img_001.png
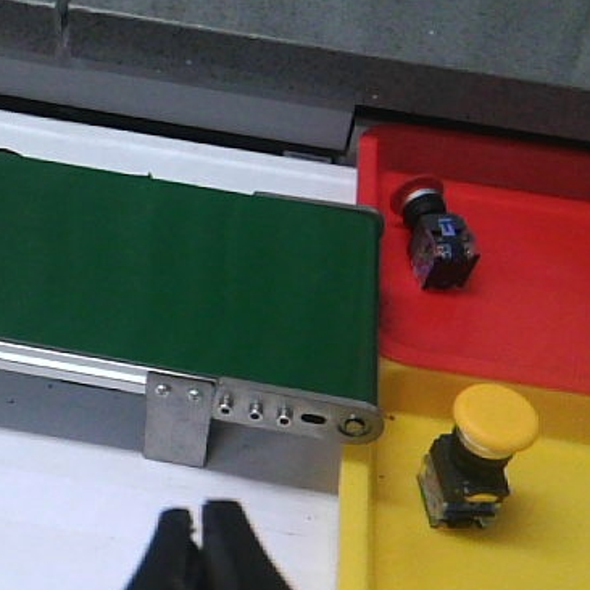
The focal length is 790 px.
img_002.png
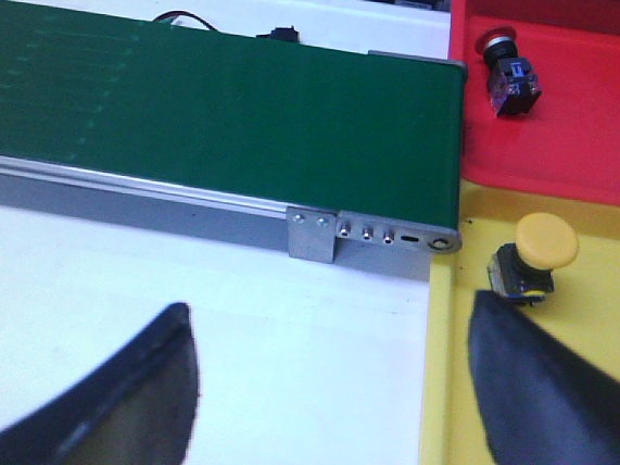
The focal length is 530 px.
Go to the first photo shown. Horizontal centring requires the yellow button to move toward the left.
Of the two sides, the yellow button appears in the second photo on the right.
